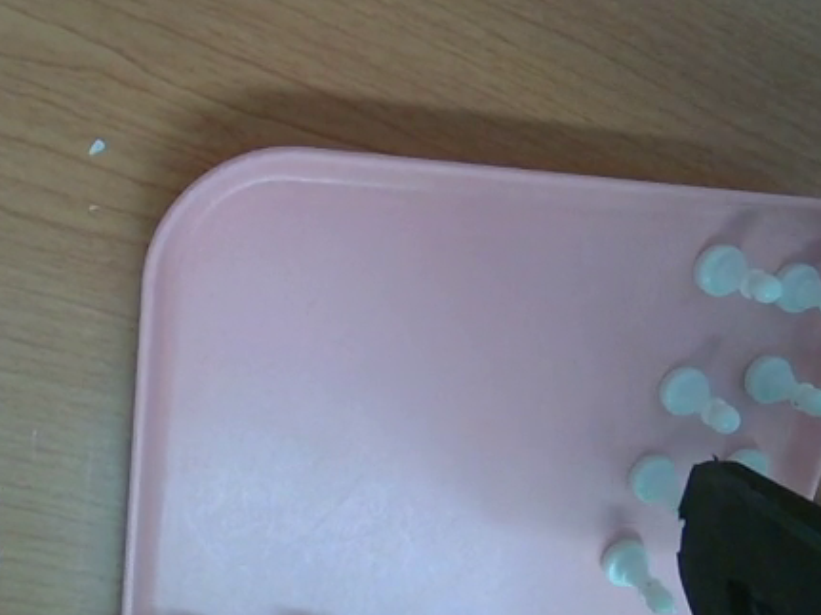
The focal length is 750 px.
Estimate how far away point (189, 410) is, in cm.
19.6
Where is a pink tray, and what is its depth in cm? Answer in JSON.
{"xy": [404, 358], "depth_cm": 20.8}
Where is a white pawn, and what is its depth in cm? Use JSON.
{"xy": [684, 389], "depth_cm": 22.8}
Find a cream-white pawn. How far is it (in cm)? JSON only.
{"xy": [772, 383], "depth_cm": 23.4}
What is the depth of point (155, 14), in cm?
17.1
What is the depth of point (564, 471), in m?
0.233
